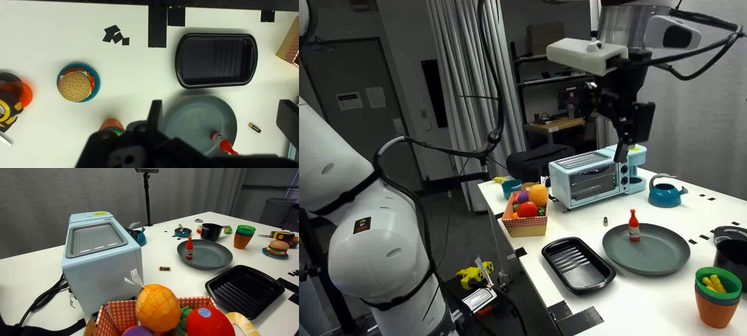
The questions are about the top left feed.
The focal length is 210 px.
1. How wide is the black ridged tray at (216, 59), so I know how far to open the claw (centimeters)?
~15.1 cm
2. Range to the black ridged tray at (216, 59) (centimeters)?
~62.0 cm
